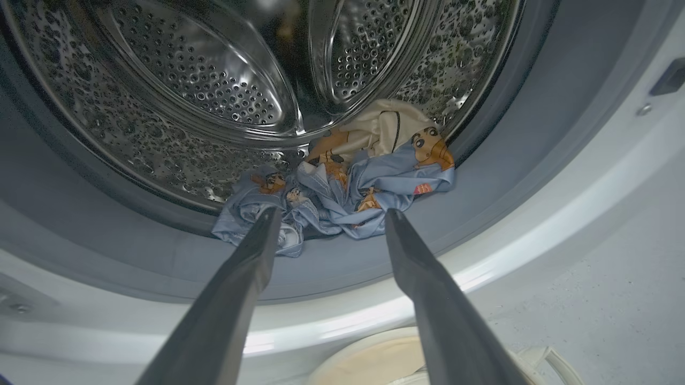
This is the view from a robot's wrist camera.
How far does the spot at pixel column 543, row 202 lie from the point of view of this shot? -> The camera is 213 millimeters from the spot at pixel column 543, row 202.
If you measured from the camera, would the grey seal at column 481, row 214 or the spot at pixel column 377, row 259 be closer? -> That's the grey seal at column 481, row 214.
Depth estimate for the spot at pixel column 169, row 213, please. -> It's about 226 millimeters away.
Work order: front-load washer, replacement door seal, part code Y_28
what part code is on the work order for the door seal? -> The part code for the door seal is Y_28.
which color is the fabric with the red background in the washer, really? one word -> Blue
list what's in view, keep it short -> washer drum, grey door seal, printed fabric, gripper fingers, pale container
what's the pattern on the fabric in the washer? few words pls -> orange and brown cartoon-like figures
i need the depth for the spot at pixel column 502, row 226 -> Somewhere near 233 millimeters.
